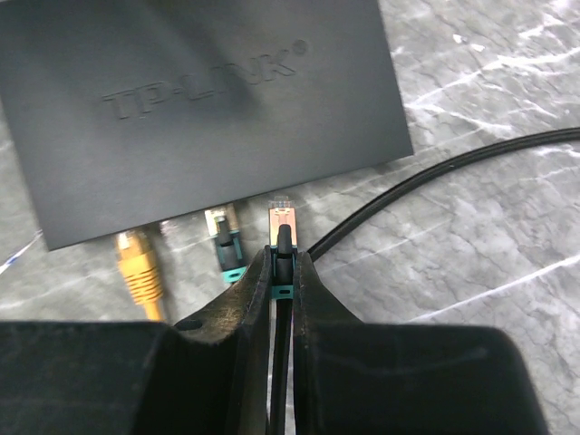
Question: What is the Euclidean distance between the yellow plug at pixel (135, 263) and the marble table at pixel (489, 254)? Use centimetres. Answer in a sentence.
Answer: The real-world distance between the yellow plug at pixel (135, 263) and the marble table at pixel (489, 254) is approximately 17.0 centimeters.

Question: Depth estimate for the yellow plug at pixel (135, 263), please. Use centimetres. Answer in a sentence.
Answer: The camera's distance to the yellow plug at pixel (135, 263) comes out to 15.6 centimeters.

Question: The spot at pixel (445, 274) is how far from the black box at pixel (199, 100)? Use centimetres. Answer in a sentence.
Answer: The Euclidean distance from the black box at pixel (199, 100) to the spot at pixel (445, 274) measures 14.2 centimeters.

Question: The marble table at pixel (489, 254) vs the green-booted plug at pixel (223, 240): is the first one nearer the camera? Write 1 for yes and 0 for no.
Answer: 0

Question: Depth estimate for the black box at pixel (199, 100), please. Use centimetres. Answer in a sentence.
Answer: From the look of it, the black box at pixel (199, 100) is 14.4 centimeters from the camera.

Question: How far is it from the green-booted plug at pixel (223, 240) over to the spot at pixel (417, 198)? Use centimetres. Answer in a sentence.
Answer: Between the green-booted plug at pixel (223, 240) and the spot at pixel (417, 198), the distance is 9.6 centimeters.

